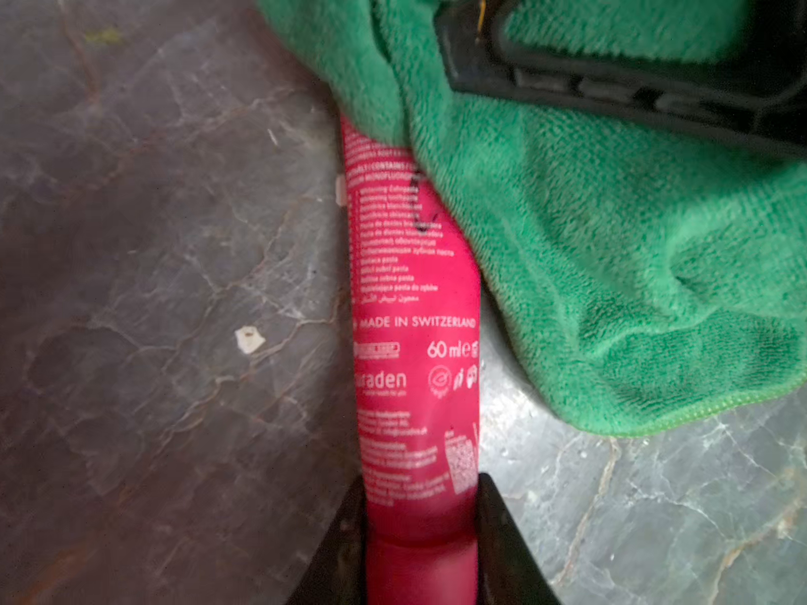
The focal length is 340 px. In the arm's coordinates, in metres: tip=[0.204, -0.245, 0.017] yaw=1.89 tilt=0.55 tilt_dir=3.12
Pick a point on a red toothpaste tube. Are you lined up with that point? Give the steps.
Red toothpaste tube: at (413, 265)
Spot straight below the gripper: (422, 492)
Gap right in the picture ≈ -0.005 m
Gap up in the picture ≈ 0.058 m
Picture right, in the arm's axes = (cos(yaw), sin(yaw)) = (cos(1.89), sin(1.89)) = (-0.314, 0.949)
Picture up, in the arm's axes = (-sin(yaw), cos(yaw)) = (-0.949, -0.314)
Move = gap right × picture right + gap up × picture up = -0.005 × (-0.314, 0.949) + 0.058 × (-0.949, -0.314) = (-0.053, -0.023) m
Target = tip + move = (0.204, -0.245) + (-0.053, -0.023) = (0.151, -0.268) m
Length of the move = √((-0.053)² + (-0.023)²) = 0.058 m
Lined up (within 0.02 m)? 0.058 ≥ 0.02, so no
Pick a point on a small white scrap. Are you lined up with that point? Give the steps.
Small white scrap: at (251, 341)
Spot straight below the gripper: (422, 492)
Gap right in the picture ≈ -0.047 m
Gap up in the picture ≈ 0.040 m
Picture right, in the arm's axes = (cos(yaw), sin(yaw)) = (cos(1.89), sin(1.89)) = (-0.314, 0.949)
Picture up, in the arm's axes = (-sin(yaw), cos(yaw)) = (-0.949, -0.314)
Move = gap right × picture right + gap up × picture up = -0.047 × (-0.314, 0.949) + 0.040 × (-0.949, -0.314) = (-0.023, -0.057) m
Target = tip + move = (0.204, -0.245) + (-0.023, -0.057) = (0.181, -0.302) m
Length of the move = √((-0.023)² + (-0.057)²) = 0.061 m
Lined up (within 0.02 m)? 0.061 ≥ 0.02, so no
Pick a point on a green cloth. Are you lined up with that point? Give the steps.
Green cloth: at (685, 265)
Spot straight below the gripper: (422, 492)
Gap right in the picture ≈ 0.061 m
Gap up in the picture ≈ 0.058 m
Picture right, in the arm's axes = (cos(yaw), sin(yaw)) = (cos(1.89), sin(1.89)) = (-0.314, 0.949)
Picture up, in the arm's axes = (-sin(yaw), cos(yaw)) = (-0.949, -0.314)
Move = gap right × picture right + gap up × picture up = 0.061 × (-0.314, 0.949) + 0.058 × (-0.949, -0.314) = (-0.074, 0.040) m
Target = tip + move = (0.204, -0.245) + (-0.074, 0.040) = (0.130, -0.205) m
Length of the move = √((-0.074)² + 0.040²) = 0.084 m
Lined up (within 0.02 m)? 0.084 ≥ 0.02, so no
